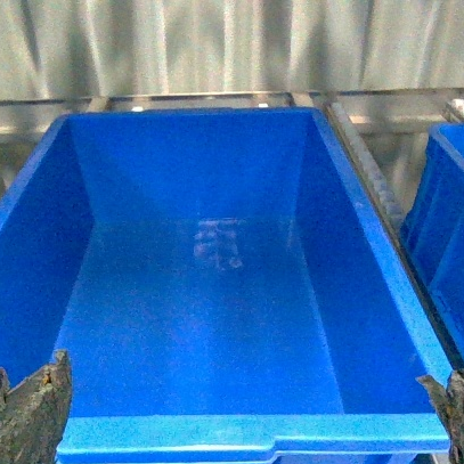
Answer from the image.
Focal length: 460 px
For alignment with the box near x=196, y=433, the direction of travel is left.
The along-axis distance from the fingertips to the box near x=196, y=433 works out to 10 cm.
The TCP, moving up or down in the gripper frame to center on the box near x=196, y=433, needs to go 13 cm down.
